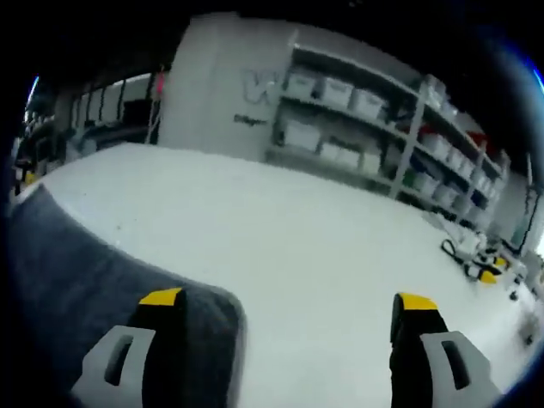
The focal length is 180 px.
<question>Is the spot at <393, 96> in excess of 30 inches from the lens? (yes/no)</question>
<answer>Yes</answer>
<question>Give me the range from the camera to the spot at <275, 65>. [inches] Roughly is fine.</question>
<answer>75 inches.</answer>
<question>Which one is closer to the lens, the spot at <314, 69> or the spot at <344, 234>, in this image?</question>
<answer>The spot at <344, 234>, it seems.</answer>
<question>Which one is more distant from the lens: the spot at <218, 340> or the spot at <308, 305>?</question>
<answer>My answer is the spot at <308, 305>.</answer>
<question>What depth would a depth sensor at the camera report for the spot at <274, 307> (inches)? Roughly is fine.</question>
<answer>Depth: 7 inches.</answer>
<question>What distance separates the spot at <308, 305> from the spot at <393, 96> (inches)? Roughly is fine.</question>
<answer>Somewhere around 103 inches.</answer>
